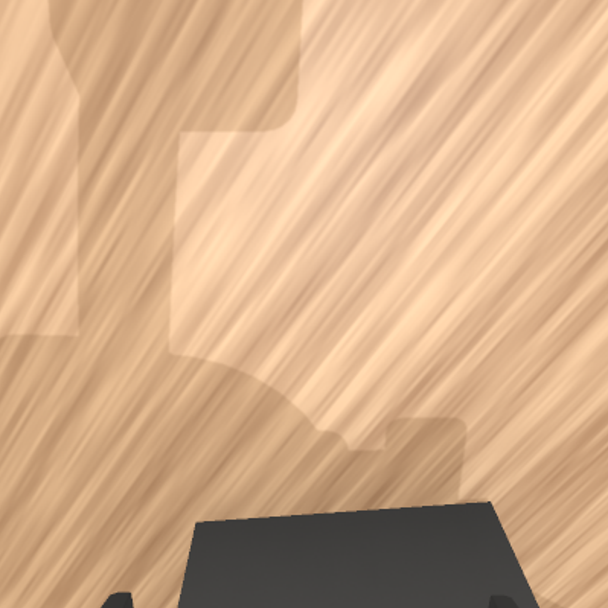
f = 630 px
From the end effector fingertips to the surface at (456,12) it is 104 mm.
